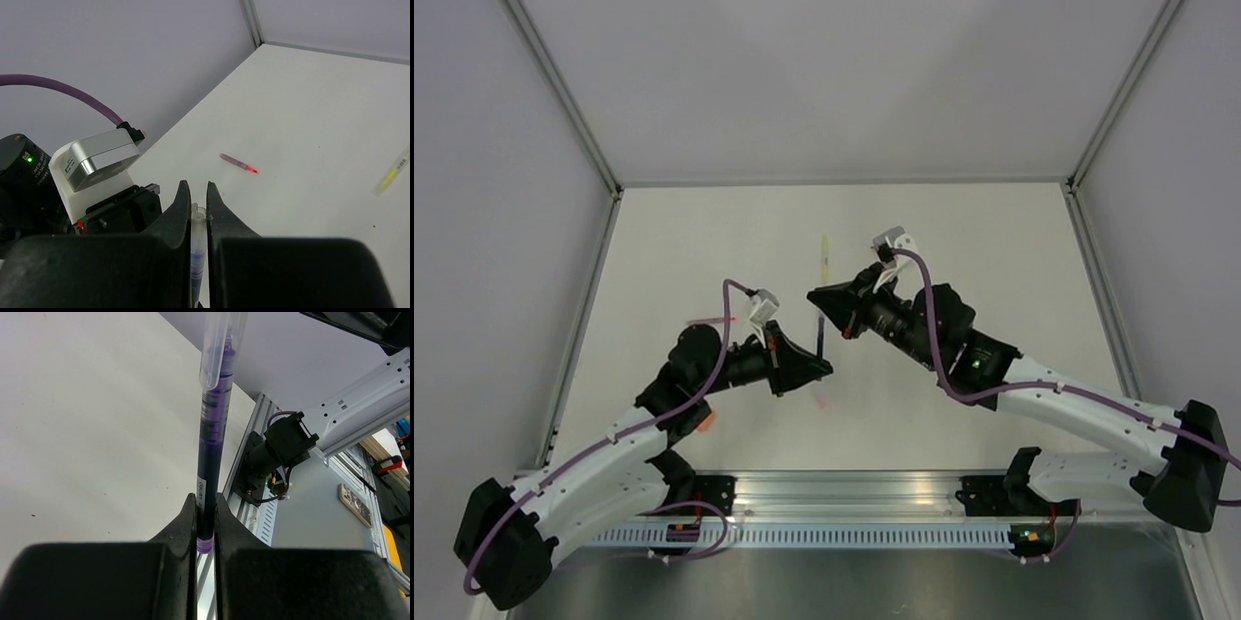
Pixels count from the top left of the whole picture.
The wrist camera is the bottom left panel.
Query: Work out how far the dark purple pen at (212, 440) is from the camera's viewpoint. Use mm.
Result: 97 millimetres
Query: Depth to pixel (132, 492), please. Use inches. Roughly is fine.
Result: 14 inches
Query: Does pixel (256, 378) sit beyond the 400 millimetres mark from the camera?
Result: Yes
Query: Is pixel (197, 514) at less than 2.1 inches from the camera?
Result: No
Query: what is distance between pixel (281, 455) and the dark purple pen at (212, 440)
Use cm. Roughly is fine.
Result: 39 centimetres
